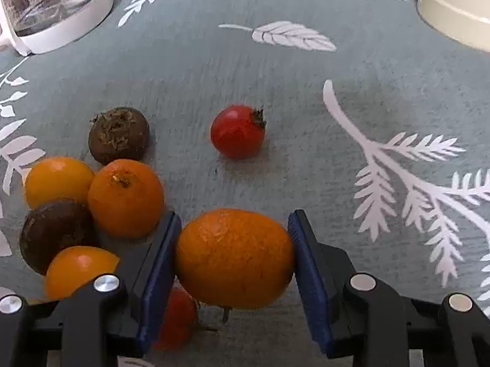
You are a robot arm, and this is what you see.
**Ranking the red tomato at pixel x=239, y=127 and the dark brown fruit at pixel x=58, y=225 by distance from the camera, which comes out farther?**
Checking the red tomato at pixel x=239, y=127 against the dark brown fruit at pixel x=58, y=225, the farther from the camera turns out to be the red tomato.

**Edge to edge, how wide is the red tomato at pixel x=239, y=127? (in centimeters)**
The span of the red tomato at pixel x=239, y=127 from edge to edge is 2.9 cm.

